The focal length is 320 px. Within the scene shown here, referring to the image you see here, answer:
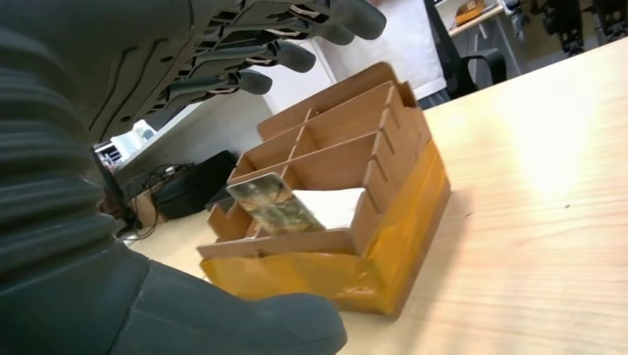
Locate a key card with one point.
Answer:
(275,205)

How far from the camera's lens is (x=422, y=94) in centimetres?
72.9
